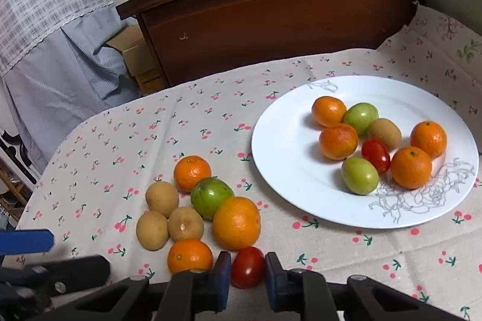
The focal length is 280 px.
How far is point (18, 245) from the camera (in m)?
0.136
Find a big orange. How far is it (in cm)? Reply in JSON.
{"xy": [236, 222], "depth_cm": 17.1}
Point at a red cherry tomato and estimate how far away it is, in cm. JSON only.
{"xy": [247, 266], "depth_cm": 15.1}
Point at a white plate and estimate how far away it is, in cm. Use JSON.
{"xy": [287, 166], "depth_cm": 21.6}
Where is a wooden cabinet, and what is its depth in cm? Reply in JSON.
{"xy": [269, 10], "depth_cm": 34.4}
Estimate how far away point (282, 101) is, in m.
0.277
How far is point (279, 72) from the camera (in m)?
0.352
